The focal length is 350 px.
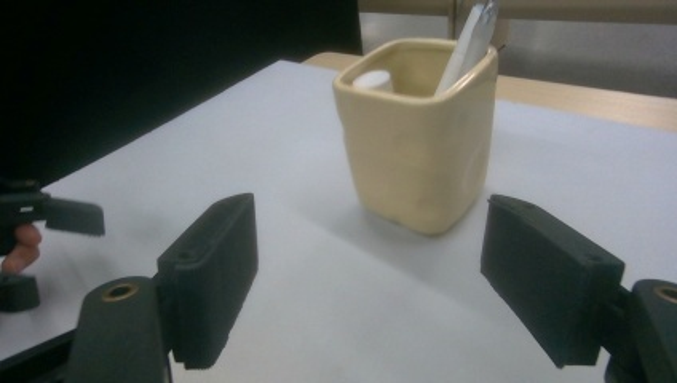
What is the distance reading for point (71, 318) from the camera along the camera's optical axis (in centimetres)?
25.9

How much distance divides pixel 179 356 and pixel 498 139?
0.32 meters

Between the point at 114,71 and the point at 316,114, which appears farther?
the point at 114,71

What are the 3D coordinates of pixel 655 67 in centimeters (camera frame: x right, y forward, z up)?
(146.5, 159.3, 57.1)

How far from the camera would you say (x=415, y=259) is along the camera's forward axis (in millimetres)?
243

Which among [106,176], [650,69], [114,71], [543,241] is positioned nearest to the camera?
[543,241]

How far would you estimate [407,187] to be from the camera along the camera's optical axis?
0.23 metres

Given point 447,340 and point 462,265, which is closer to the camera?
point 447,340

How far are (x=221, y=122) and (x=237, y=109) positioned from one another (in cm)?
3.3

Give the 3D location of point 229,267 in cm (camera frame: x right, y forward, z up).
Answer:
(-2.5, 7.8, -1.7)

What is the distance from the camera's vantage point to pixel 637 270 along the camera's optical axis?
8.11 inches

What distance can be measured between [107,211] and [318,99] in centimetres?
27.5

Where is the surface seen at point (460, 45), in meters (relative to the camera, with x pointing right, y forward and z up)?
(0.076, 0.213, 0.090)

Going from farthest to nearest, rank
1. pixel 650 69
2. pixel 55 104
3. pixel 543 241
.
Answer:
pixel 650 69
pixel 55 104
pixel 543 241

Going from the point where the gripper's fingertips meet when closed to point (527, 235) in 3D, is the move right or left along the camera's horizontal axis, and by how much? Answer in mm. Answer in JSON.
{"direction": "right", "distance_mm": 36}

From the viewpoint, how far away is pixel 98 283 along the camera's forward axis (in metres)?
0.28

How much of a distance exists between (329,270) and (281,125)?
0.762 feet

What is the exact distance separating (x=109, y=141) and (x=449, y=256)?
1.21 m

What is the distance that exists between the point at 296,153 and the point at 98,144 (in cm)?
102.3

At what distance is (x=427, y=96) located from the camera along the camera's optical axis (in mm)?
263

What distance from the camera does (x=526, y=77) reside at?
1739mm

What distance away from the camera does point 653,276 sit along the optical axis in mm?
201

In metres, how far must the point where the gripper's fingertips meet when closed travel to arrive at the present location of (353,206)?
0.18

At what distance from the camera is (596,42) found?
74.58 inches

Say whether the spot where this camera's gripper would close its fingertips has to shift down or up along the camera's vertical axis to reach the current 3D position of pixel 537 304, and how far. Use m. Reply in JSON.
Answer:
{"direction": "down", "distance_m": 0.019}

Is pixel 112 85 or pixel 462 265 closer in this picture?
pixel 462 265

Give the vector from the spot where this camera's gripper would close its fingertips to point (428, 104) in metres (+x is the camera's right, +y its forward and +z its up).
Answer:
(0.038, 0.066, 0.051)
